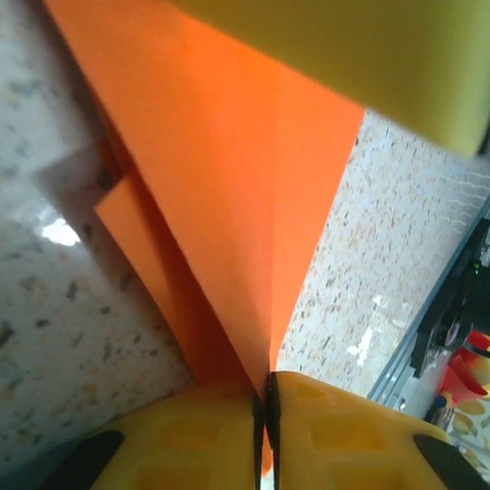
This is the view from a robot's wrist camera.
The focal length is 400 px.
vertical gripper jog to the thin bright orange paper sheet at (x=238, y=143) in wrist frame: up: 6 cm
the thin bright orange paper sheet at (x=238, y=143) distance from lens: 6 cm
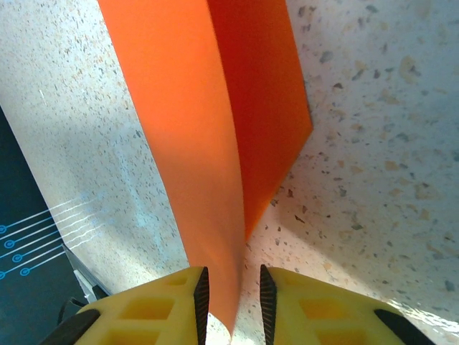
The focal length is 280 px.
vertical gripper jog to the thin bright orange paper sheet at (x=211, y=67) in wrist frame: up: 6 cm
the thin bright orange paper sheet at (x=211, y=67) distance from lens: 9 cm
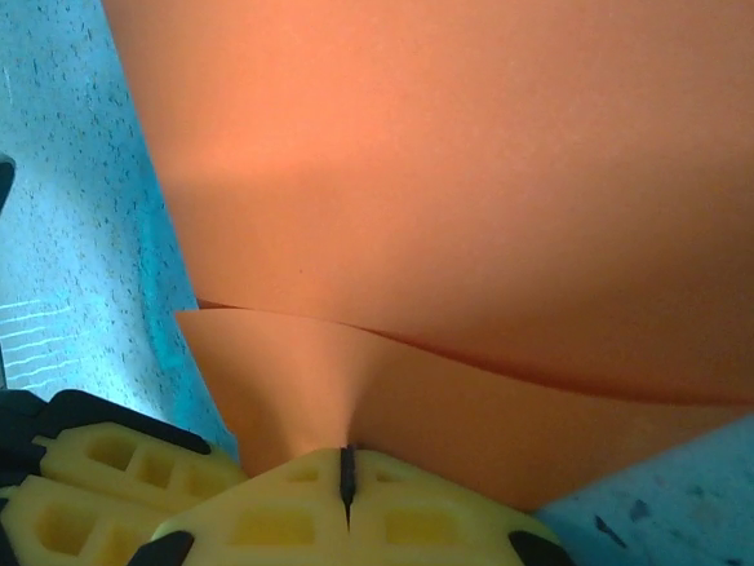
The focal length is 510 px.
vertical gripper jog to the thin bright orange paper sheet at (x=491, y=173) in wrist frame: up: 6 cm
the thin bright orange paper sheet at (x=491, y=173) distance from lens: 6 cm
